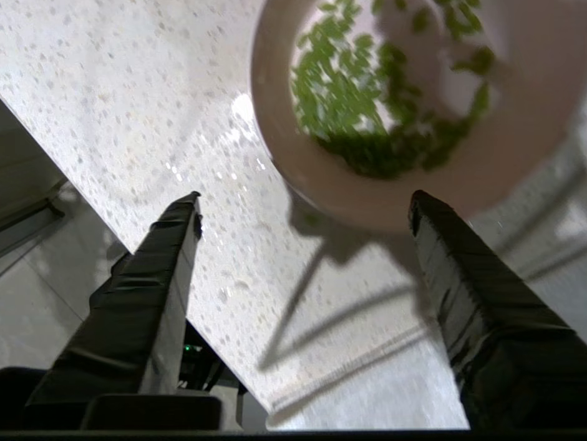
Q1. What's the depth to pixel x=23, y=261? Tell me briefly.
A1. The z-distance from the camera to pixel x=23, y=261 is 124.2 cm.

Q2. Pixel x=523, y=30 and pixel x=80, y=77: which one is nearer to the camera? Answer in a sentence.
A2. When pixel x=523, y=30 and pixel x=80, y=77 are compared by distance to the camera, the closer is pixel x=523, y=30.

Q3. Which is the closer of the two, pixel x=198, y=173 or pixel x=370, y=39? Answer in a sentence.
A3. Of pixel x=370, y=39 and pixel x=198, y=173, the one nearer the lens is pixel x=370, y=39.

Q4. In this picture, how far from the camera is the bowl at x=531, y=139? Answer in a sentence.
A4. The estimated depth of the bowl at x=531, y=139 from the camera is 16.3 cm.

Q5. Quick check: how far is pixel x=23, y=261 from the bowl at x=531, y=139? Answer in a sentence.
A5. Measured in 3D, the distance from pixel x=23, y=261 to the bowl at x=531, y=139 is 145.7 cm.

Q6. Give the depth of pixel x=437, y=180 relative to the camera. Tell me briefly.
A6. The depth at pixel x=437, y=180 is 19.3 cm.

Q7. What's the camera depth reading for pixel x=498, y=181? Answer in a sentence.
A7. From where the picture was taken, pixel x=498, y=181 is about 16.9 cm away.

Q8. How far are pixel x=370, y=39 and pixel x=198, y=173 from each other? Tell me briefly.
A8. The 3D distance between pixel x=370, y=39 and pixel x=198, y=173 comes to 10.8 cm.

